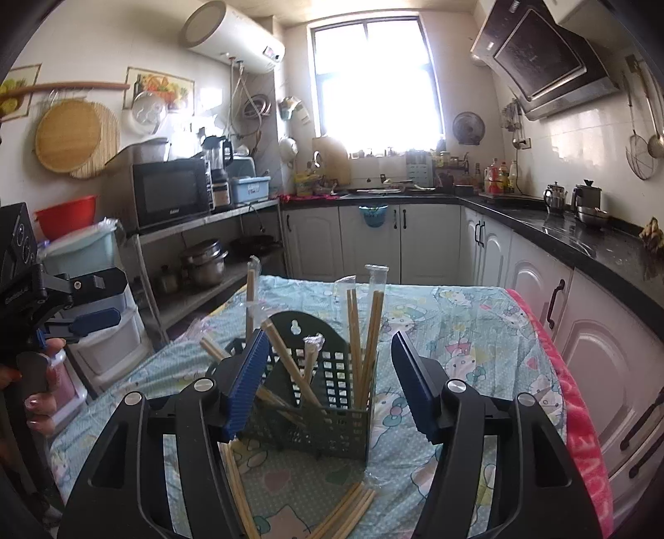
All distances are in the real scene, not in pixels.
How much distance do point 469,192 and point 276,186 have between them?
1546 mm

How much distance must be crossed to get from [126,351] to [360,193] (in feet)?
5.79

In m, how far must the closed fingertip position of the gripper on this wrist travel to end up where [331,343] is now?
0.14

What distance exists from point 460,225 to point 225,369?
1711 mm

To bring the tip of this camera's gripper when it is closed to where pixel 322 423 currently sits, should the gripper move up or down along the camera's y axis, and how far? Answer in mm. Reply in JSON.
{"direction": "down", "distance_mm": 108}

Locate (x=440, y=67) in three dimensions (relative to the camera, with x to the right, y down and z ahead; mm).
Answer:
(991, -1837, 1554)

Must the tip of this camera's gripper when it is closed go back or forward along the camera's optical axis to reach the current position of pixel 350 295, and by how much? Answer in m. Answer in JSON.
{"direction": "forward", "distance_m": 0.125}

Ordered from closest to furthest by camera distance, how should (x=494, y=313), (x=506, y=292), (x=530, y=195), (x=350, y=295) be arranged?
(x=350, y=295)
(x=494, y=313)
(x=506, y=292)
(x=530, y=195)

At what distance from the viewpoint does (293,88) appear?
1.95 meters

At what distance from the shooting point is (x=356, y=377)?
25.0 cm

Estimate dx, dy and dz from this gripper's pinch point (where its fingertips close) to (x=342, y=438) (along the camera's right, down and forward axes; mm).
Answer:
(11, 133, 91)

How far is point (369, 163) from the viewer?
206.5cm

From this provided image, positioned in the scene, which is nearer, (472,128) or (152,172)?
(152,172)

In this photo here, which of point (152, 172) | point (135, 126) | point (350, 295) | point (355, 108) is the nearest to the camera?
point (350, 295)

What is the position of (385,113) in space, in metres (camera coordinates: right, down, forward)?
(0.496, -1.428, 1.930)

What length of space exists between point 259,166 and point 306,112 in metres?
0.69

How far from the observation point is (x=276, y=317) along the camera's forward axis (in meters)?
0.27

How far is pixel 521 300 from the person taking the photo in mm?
505

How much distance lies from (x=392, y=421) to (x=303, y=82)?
2.61m

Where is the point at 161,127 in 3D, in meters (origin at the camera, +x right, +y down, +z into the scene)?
(-0.937, -0.805, 1.011)

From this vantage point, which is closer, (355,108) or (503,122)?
(503,122)

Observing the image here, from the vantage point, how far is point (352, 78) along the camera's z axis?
189.1cm

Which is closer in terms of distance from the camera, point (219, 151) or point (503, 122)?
point (219, 151)

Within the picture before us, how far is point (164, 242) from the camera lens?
1227 mm

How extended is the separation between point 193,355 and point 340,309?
1.121 ft

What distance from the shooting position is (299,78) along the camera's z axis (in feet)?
6.26

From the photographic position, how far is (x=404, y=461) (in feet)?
0.73
